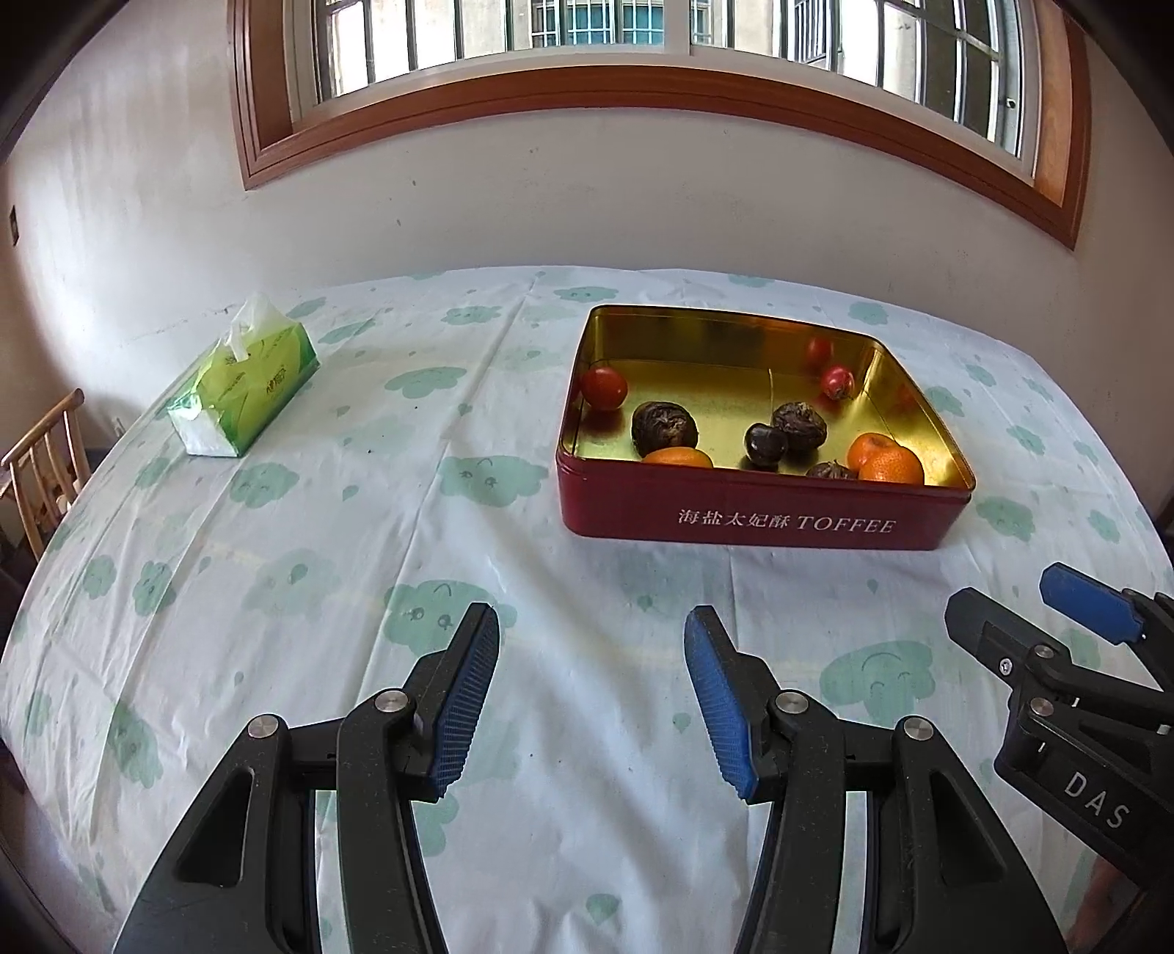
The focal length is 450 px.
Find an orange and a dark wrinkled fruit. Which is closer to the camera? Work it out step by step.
Orange: at (894, 465), depth ≈ 19.5 cm
Dark wrinkled fruit: at (658, 422), depth ≈ 24.5 cm
Depths: 19.5 < 24.5
Closer: orange
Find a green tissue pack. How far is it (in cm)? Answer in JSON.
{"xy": [258, 365], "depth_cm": 29.5}
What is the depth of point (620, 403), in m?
0.29
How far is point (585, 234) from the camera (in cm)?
58.4
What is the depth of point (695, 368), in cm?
34.0
